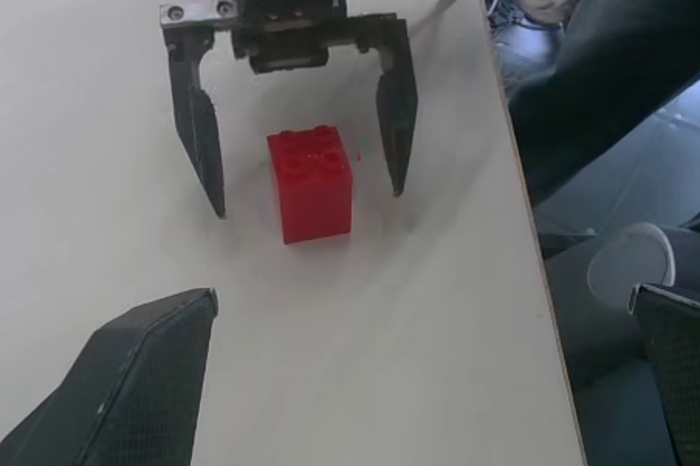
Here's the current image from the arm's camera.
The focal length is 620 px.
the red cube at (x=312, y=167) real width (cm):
3.0
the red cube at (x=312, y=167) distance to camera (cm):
24.3
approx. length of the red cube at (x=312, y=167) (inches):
1.7
